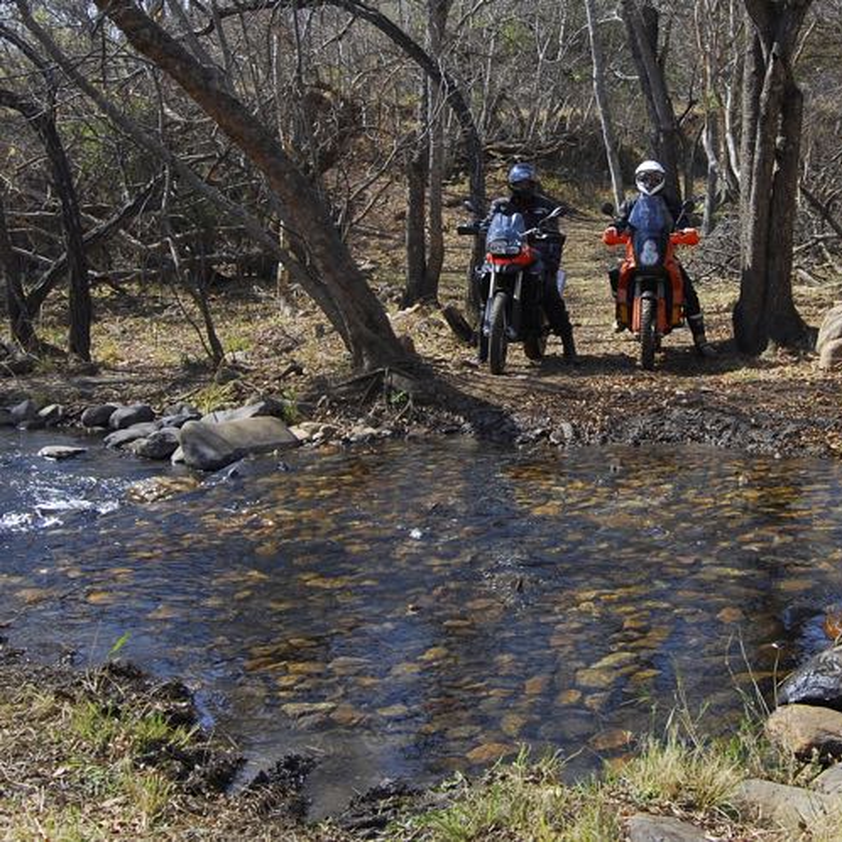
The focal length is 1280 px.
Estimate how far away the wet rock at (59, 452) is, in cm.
971.9
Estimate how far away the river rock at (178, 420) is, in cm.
1041.4
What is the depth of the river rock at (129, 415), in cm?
1067.2
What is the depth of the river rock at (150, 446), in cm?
967.2
